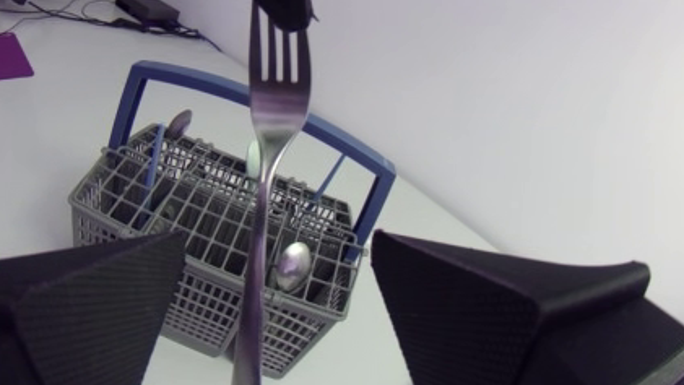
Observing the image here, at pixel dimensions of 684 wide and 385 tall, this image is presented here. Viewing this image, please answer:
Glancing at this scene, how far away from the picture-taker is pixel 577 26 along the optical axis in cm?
53.9

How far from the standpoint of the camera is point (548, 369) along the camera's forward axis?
42mm

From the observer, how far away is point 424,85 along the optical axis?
72.4 centimetres

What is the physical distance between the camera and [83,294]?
0.053m

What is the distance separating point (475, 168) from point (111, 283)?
73.5 centimetres

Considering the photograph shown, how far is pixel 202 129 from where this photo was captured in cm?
59.3

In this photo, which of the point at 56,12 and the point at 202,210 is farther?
the point at 56,12

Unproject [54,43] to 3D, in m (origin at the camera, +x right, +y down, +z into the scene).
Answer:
(-0.624, -0.315, 0.578)

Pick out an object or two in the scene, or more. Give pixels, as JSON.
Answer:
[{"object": "fork", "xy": [262, 221]}]

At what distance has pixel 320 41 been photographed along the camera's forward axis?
0.806 meters

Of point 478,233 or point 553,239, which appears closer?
point 553,239

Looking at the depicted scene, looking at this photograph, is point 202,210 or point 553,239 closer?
point 202,210

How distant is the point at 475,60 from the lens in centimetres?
65.9

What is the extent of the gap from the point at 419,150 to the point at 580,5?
455 mm

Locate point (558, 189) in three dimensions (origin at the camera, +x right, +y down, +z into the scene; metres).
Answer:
(0.433, 0.008, 0.648)

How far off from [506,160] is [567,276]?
698mm

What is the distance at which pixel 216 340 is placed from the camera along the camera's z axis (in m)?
0.283

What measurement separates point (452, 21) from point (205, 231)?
62.9cm
